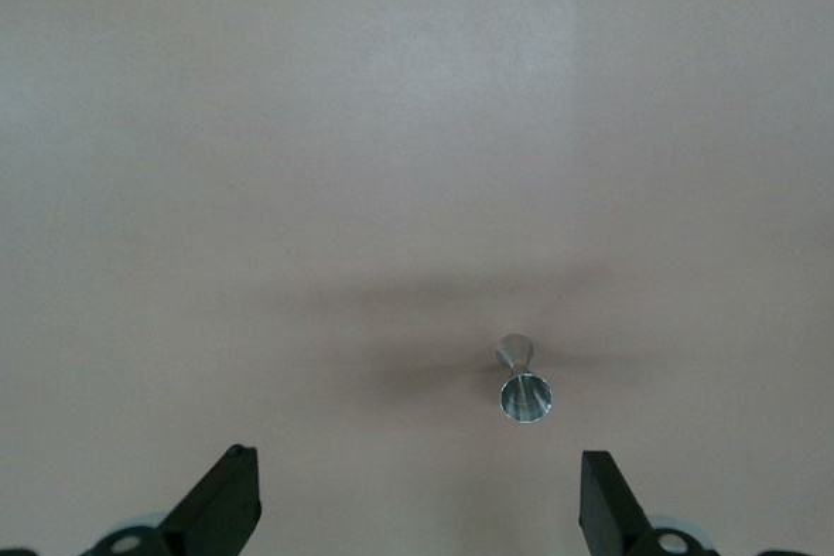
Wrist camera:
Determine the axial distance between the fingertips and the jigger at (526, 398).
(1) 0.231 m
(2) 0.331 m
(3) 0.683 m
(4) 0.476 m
2
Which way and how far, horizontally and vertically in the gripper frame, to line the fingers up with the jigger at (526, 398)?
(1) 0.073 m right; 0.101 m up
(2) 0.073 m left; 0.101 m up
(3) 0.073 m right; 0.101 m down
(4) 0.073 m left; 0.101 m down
3
